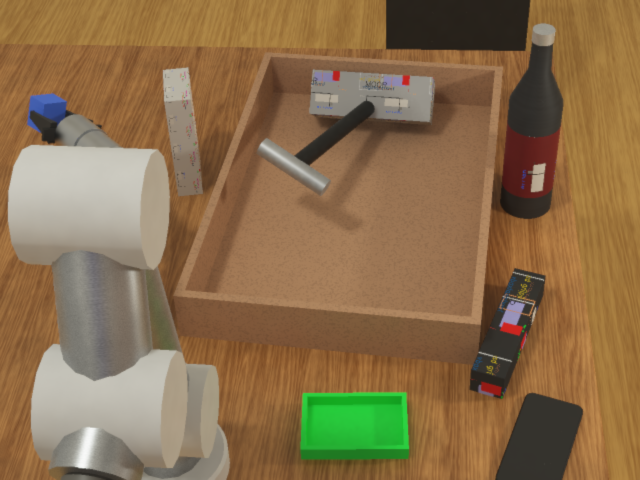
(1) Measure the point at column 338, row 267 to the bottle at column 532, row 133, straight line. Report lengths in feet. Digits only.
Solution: 1.1
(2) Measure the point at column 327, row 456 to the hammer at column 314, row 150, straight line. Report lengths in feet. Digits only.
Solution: 1.6
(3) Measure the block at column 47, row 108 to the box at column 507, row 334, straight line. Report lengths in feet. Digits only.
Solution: 2.5
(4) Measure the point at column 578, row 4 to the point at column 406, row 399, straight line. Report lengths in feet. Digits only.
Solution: 8.5
